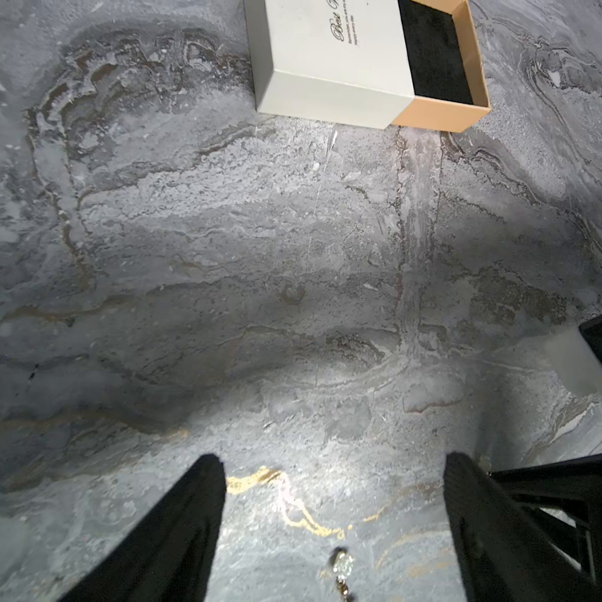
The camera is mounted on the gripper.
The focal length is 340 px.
Q1. How far apart sideways are the gripper tips and the loose earring at x=344, y=565, and in what direction (cm)?
A1. Right 0.5 centimeters.

Q2. Is the loose earring at x=344, y=565 higher or lower than the gripper's aim point in the wrist camera, and by what distance (cm)?
A2. Down 12.4 centimeters.

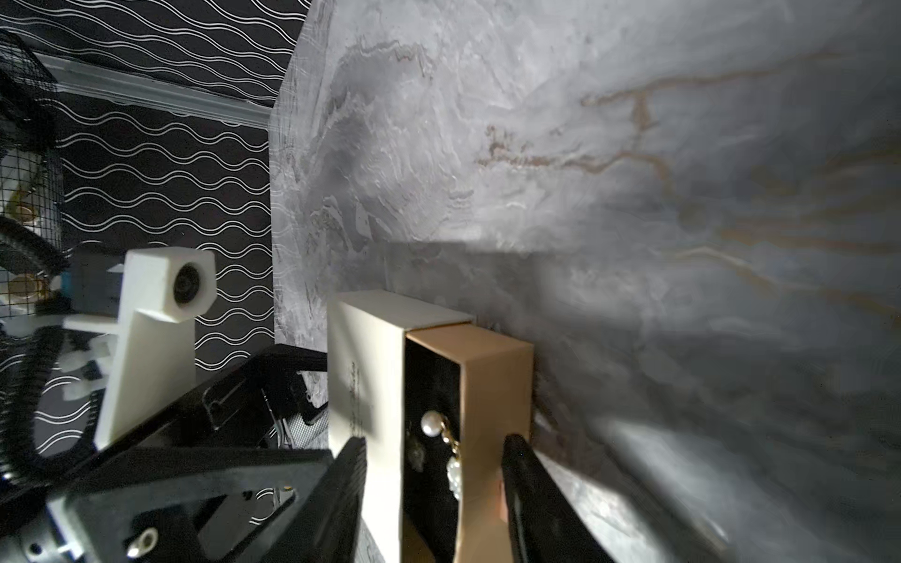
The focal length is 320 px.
Q3. How far apart sideways are the gripper tips and the jewelry box at x=370, y=390, and in what direction (cm)?
A3. Left 3.0 centimeters.

